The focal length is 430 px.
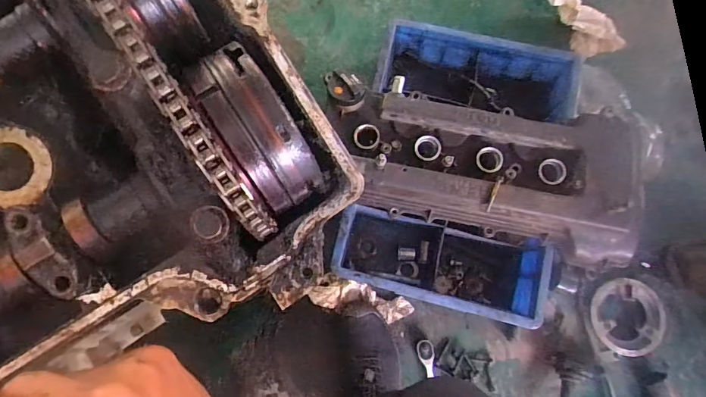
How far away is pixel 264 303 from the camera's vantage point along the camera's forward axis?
2.311 feet

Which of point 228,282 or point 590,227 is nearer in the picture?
point 228,282

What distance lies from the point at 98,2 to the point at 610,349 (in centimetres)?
77.4

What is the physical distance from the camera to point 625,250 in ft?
1.809

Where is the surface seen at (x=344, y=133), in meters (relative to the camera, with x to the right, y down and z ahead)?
(-0.012, -0.092, 0.607)

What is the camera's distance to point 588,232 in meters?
0.556

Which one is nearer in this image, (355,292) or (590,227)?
(590,227)

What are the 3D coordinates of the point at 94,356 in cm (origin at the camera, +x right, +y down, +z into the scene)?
(-30.0, 18.3, 49.8)

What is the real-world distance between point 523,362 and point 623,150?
36.3 cm

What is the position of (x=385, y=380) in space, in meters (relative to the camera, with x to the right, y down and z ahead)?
(0.050, 0.282, 0.665)

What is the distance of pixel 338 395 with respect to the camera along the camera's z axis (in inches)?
26.48

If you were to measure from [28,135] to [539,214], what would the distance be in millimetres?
533

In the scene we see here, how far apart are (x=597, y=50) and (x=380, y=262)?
537 millimetres

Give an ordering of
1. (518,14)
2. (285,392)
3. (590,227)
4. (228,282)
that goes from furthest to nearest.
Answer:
(518,14), (285,392), (590,227), (228,282)

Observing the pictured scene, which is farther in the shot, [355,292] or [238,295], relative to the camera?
[355,292]

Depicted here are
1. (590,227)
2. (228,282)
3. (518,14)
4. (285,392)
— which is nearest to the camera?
(228,282)

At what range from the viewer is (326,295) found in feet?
2.239

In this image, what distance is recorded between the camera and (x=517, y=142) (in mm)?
589

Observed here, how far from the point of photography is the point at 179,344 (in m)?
0.703

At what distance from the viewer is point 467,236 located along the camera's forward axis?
2.137ft

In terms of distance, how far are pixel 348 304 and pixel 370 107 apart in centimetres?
31.4

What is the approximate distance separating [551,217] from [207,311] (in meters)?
0.471

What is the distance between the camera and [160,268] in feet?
0.717
